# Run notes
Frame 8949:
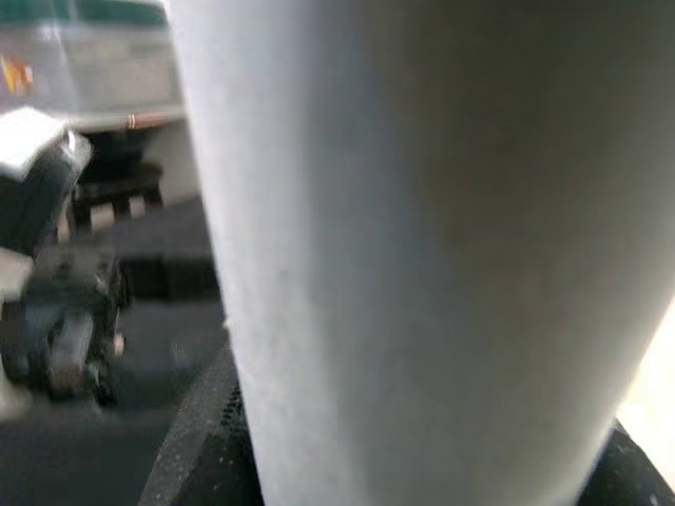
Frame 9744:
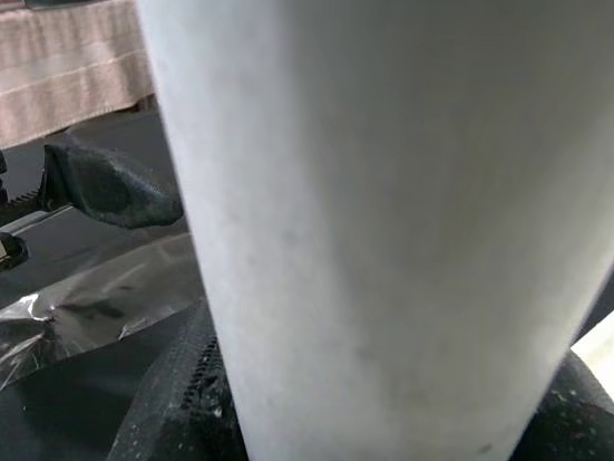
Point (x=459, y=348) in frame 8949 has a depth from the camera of 53mm.
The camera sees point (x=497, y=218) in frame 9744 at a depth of 40mm.
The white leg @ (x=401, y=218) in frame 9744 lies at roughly 41mm from the camera.
